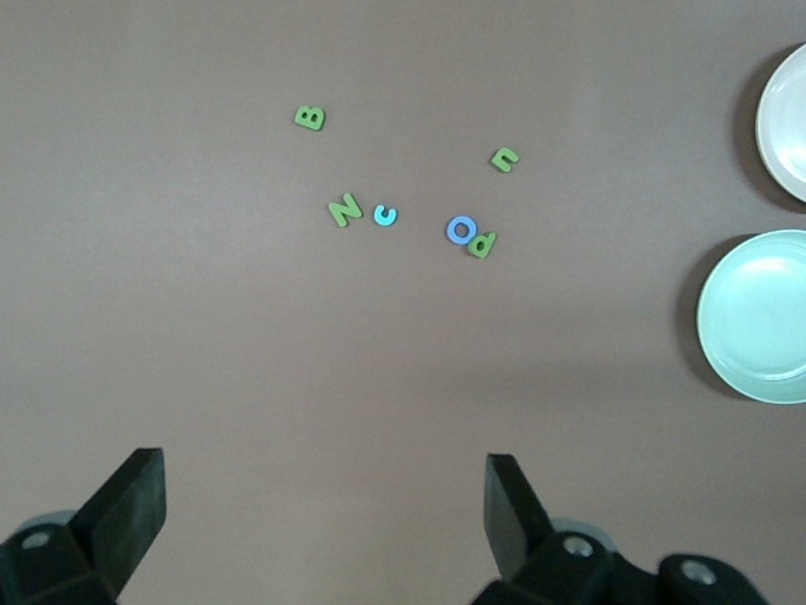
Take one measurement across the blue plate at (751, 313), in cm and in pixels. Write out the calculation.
Real size ≈ 18.0 cm
Edges: (751, 239), (751, 397)
Size in pixels = 397 − 239 = 158 px
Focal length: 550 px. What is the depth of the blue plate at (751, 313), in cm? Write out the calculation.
Depth = focal length × real size ÷ size in pixels = 550 × 18.0 ÷ 158 = 62.7 cm
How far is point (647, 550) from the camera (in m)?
0.651
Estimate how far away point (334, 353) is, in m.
0.652
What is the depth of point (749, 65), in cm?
62.6
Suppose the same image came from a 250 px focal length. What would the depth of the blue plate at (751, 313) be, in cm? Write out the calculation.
Depth = focal length × real size ÷ size in pixels = 250 × 18.0 ÷ 158 = 28.5 cm
